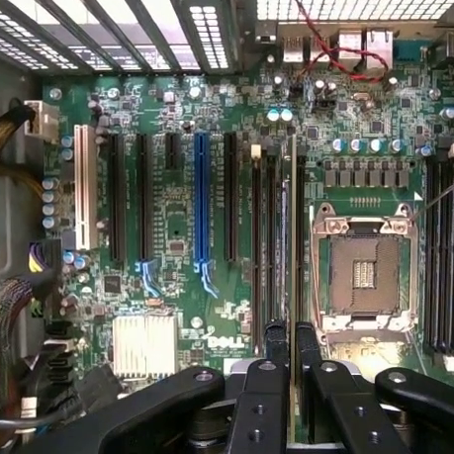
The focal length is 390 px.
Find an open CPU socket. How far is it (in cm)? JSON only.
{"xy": [364, 273], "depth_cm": 27.8}
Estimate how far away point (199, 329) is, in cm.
28.3
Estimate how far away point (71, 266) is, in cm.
27.3
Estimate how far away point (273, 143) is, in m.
0.28
